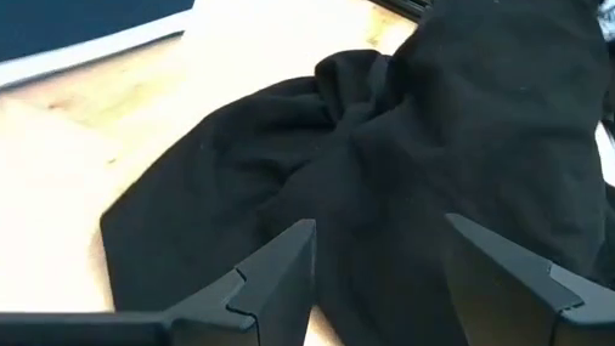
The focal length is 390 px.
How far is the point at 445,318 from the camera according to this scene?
18.4cm

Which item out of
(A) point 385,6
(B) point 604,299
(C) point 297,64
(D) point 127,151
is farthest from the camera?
(A) point 385,6

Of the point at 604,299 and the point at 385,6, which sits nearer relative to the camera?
the point at 604,299

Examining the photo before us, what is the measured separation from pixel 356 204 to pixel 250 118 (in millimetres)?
105

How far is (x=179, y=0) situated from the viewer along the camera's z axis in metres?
0.341

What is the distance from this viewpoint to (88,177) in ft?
0.720

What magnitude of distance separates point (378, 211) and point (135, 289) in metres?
0.122

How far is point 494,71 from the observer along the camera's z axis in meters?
0.199

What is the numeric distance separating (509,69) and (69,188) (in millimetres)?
237

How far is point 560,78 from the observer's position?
0.194 metres

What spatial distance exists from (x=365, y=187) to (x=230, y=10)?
0.285 metres

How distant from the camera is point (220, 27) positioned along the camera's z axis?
14.94 inches

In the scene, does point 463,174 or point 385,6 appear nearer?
point 463,174

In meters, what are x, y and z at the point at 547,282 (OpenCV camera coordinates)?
(0.041, 0.019, 0.064)

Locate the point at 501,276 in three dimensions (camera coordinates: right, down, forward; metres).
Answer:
(0.036, 0.019, 0.070)

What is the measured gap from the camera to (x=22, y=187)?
8.05 inches

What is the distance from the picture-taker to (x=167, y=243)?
0.201m
